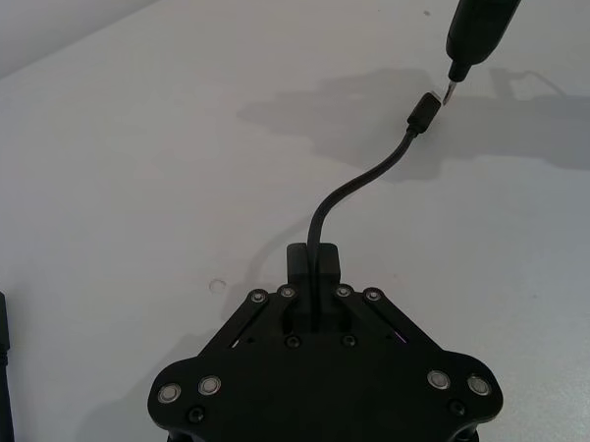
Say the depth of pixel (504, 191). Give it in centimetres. 20.8
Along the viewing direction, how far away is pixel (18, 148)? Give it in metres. 0.245
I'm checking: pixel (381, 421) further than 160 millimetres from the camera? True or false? false
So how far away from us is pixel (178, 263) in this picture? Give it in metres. 0.198
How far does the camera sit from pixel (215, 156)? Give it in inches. 9.2
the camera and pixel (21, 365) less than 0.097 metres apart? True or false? false
